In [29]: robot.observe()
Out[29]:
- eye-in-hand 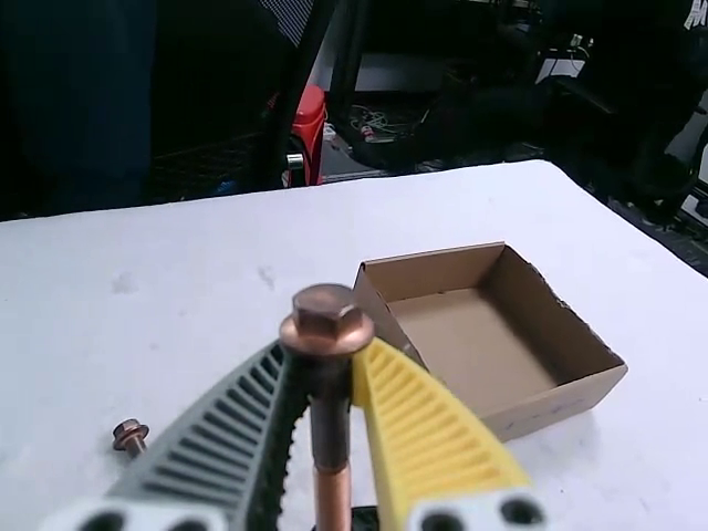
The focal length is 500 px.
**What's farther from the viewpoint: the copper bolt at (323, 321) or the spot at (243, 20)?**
The spot at (243, 20)

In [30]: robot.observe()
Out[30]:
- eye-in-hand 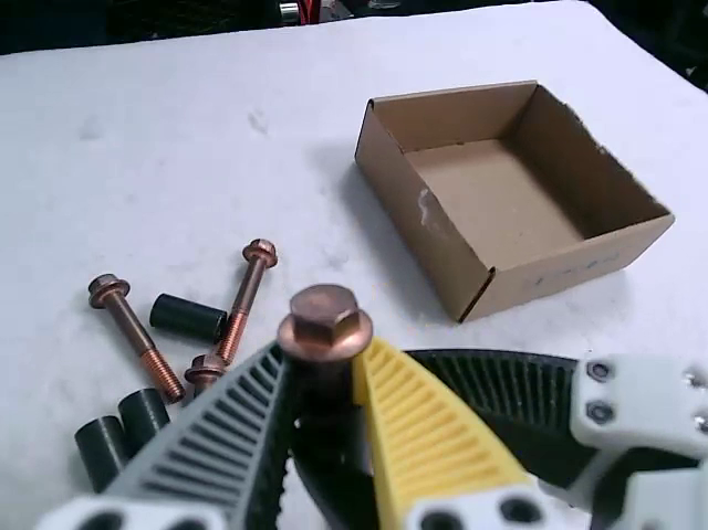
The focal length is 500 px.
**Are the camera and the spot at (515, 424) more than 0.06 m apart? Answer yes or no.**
Yes

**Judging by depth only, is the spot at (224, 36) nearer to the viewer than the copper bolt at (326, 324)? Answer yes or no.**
No

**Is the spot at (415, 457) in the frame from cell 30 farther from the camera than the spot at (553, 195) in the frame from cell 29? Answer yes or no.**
No

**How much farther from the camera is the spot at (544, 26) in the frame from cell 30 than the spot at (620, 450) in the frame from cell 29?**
0.183 m

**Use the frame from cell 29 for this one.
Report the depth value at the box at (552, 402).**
0.336 m

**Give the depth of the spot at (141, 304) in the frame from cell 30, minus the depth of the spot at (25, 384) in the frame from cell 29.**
-0.052 m

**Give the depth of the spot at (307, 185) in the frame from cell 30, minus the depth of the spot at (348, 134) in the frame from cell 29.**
-1.617 m

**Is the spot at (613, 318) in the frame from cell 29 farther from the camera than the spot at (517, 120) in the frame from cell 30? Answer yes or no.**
Yes

